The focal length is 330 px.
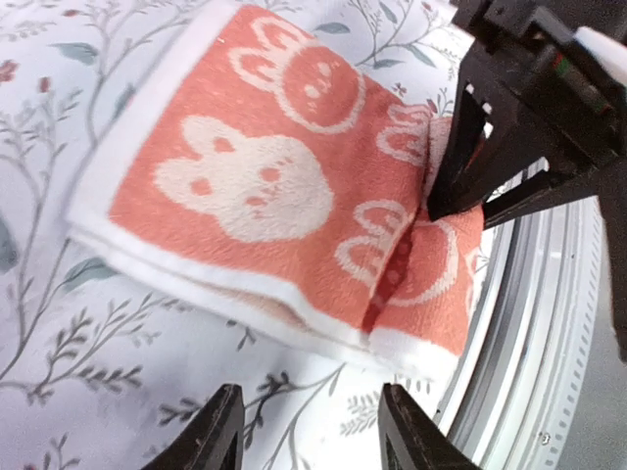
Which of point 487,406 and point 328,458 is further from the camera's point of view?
point 487,406

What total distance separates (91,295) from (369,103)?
6.05 inches

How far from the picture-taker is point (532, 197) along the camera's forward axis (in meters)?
0.115

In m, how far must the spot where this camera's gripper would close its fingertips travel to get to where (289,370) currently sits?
0.034

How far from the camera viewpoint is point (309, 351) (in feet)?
0.428

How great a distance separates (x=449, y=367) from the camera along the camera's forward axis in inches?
4.53

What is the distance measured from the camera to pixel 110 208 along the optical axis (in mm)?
111

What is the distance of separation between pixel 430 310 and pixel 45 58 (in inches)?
8.15

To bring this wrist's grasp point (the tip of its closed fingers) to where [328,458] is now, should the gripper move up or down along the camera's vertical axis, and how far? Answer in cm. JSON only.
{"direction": "down", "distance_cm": 4.8}

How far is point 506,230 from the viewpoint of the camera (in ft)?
0.733

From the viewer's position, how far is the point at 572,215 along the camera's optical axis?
242 mm

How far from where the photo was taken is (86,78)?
118mm

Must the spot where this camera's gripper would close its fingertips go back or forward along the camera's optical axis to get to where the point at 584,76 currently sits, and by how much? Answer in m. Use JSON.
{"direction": "back", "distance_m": 0.023}

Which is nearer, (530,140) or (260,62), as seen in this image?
(530,140)

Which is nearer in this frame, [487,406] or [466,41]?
[487,406]

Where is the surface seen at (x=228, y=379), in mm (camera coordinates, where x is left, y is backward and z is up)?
(31, -117, -57)

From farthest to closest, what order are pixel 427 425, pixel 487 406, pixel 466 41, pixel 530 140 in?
pixel 466 41 > pixel 487 406 > pixel 530 140 > pixel 427 425

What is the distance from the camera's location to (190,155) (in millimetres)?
125

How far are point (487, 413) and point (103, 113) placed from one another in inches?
10.22

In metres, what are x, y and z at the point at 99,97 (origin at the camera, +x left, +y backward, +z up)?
(0.093, -0.119, 0.059)

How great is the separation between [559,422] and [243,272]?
0.271m

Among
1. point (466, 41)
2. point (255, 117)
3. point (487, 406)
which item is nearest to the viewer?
point (255, 117)

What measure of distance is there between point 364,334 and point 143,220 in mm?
97

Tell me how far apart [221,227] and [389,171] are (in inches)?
3.05

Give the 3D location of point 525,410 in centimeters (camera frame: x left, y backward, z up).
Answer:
(-14.6, -17.2, -12.3)

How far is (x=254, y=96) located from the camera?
0.138 metres

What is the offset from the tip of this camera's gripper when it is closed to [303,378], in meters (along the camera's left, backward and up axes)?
(0.003, -0.034, -0.009)
